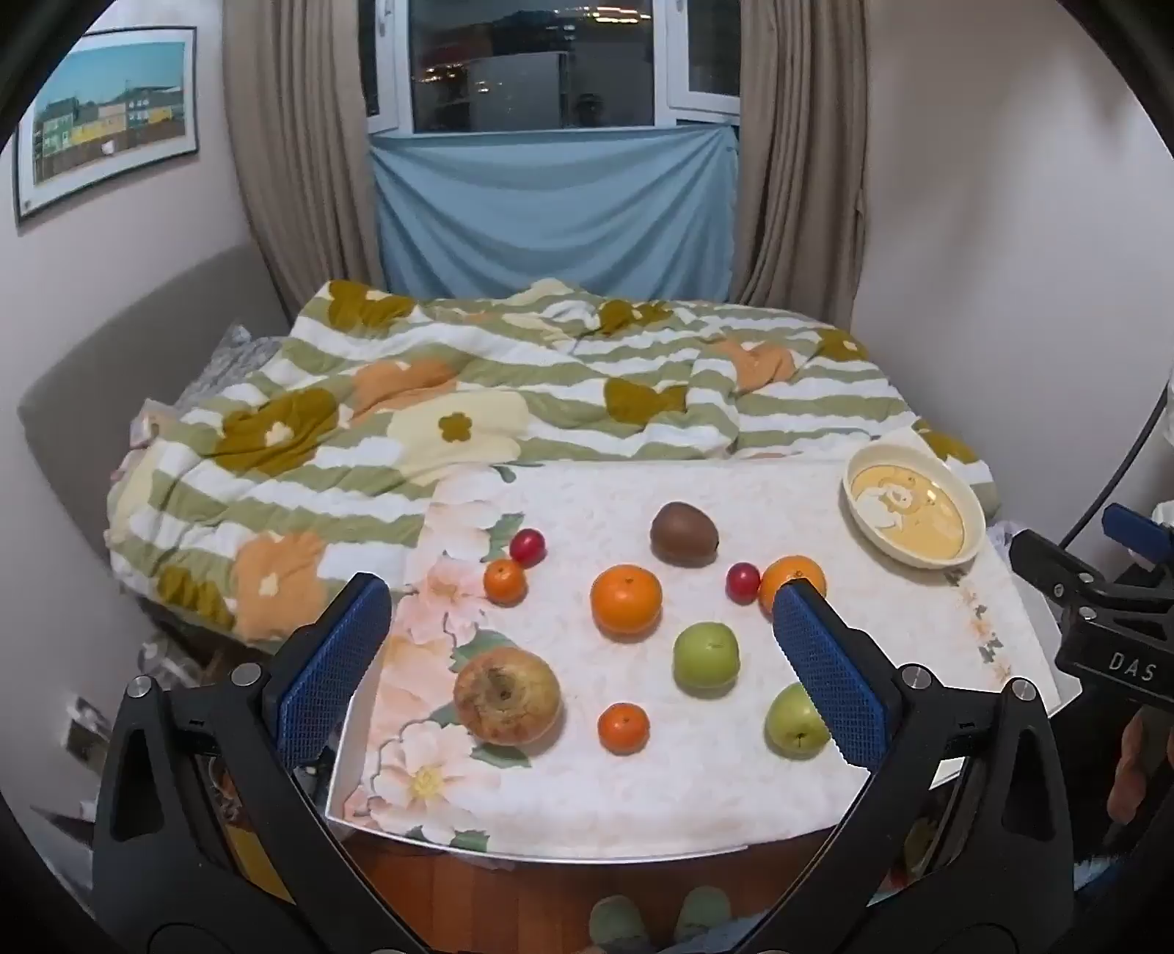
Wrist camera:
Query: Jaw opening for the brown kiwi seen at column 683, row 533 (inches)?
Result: About 2.5 in
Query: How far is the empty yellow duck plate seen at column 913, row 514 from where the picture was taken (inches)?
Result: About 16.7 in
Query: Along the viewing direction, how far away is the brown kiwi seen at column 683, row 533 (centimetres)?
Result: About 39.3 cm
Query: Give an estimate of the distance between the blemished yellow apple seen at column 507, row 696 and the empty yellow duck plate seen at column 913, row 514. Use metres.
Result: About 0.474 m
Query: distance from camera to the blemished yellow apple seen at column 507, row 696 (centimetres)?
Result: About 26.1 cm
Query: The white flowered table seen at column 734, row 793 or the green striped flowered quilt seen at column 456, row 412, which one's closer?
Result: The white flowered table
